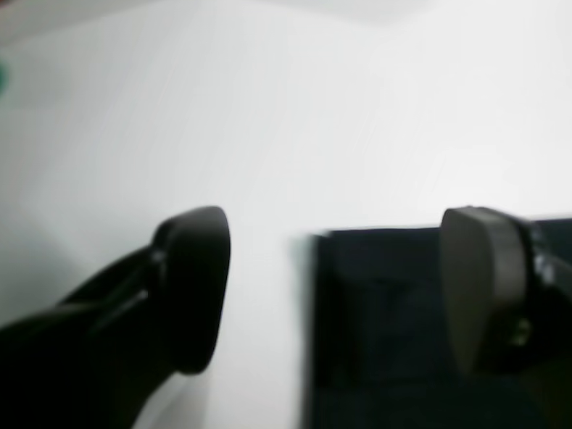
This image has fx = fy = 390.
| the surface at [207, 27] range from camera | 33.8 cm. |
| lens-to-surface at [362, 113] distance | 27.9 cm. |
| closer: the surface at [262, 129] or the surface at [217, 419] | The surface at [217, 419]. |
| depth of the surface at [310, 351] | 23.8 cm. |
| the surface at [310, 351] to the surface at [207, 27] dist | 26.6 cm. |
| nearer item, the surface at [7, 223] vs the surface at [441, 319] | The surface at [441, 319]. |
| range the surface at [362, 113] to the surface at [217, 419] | 22.1 cm. |
